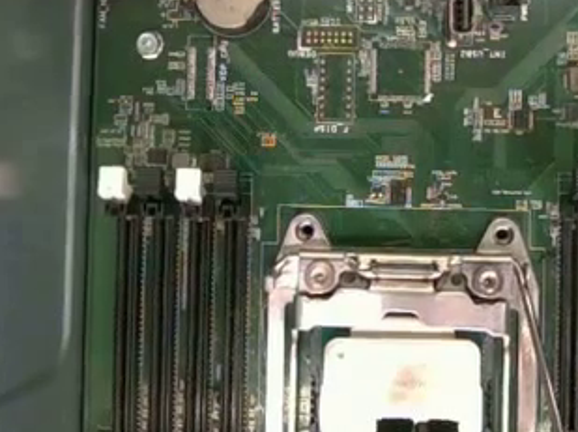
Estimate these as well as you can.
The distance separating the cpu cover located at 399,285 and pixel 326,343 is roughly 2.6 cm.
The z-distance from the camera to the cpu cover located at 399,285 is 20.3 cm.
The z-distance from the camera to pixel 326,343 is 20.8 cm.
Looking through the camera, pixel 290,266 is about 21.1 cm away.
